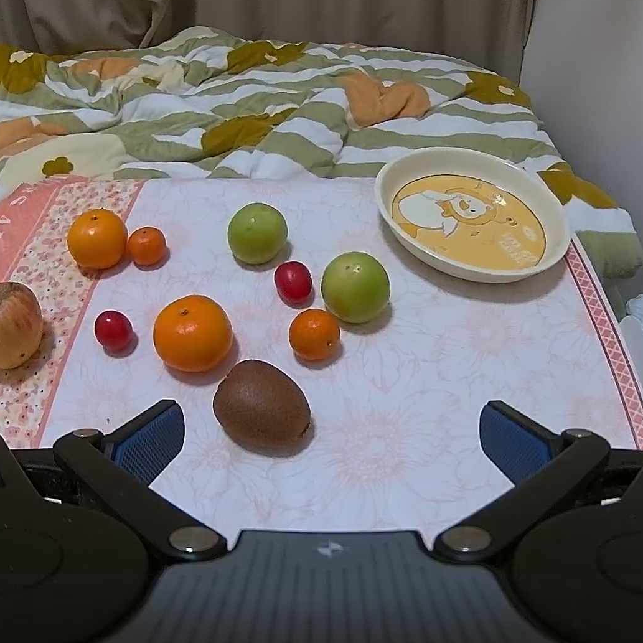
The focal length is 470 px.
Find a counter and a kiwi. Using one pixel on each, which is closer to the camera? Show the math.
Counter: at (478, 360), depth: about 35.3 cm
Kiwi: at (261, 404), depth: about 28.2 cm
Compare the depths: 28.2 < 35.3
Closer: kiwi
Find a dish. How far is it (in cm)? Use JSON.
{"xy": [472, 220], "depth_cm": 45.8}
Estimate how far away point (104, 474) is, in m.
0.073
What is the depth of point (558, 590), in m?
0.043
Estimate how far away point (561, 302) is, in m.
0.394
